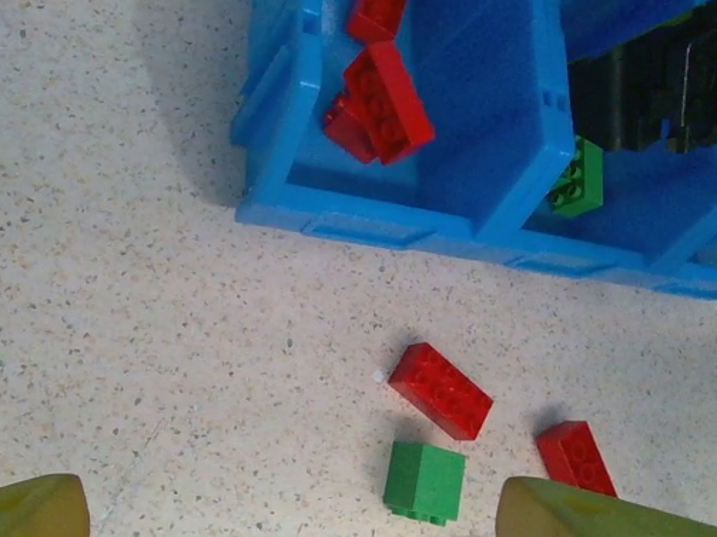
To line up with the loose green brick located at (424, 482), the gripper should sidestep right.
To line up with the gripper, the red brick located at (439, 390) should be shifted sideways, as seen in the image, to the left.
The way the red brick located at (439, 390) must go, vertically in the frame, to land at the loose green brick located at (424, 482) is down.
